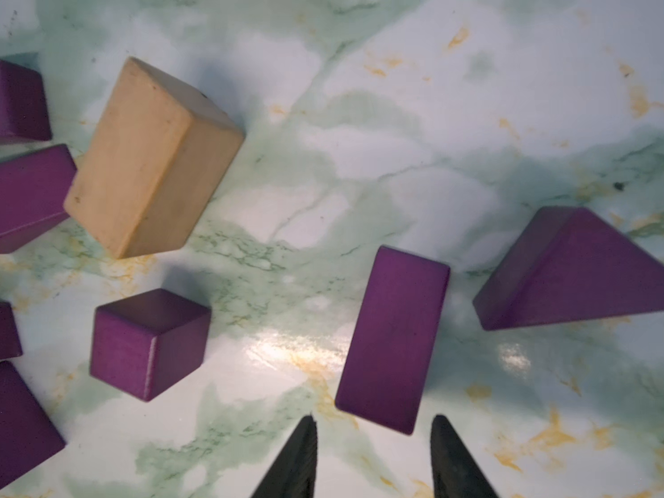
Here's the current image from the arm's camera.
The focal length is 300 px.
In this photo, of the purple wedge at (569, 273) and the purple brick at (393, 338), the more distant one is the purple brick.
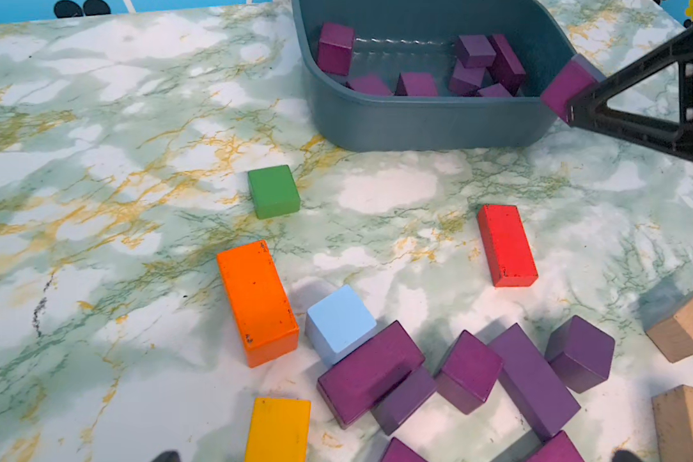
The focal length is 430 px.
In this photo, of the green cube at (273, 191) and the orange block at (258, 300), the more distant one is the green cube.
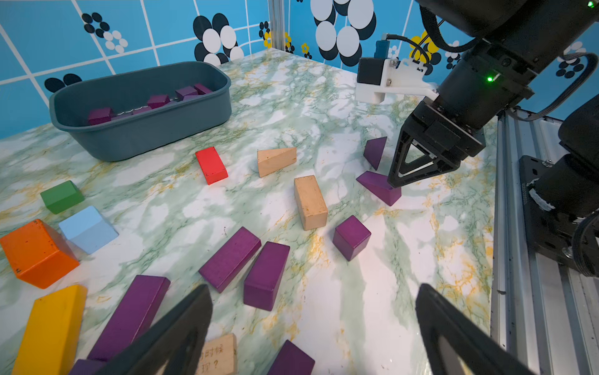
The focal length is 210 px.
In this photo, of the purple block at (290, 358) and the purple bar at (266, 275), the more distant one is the purple bar.
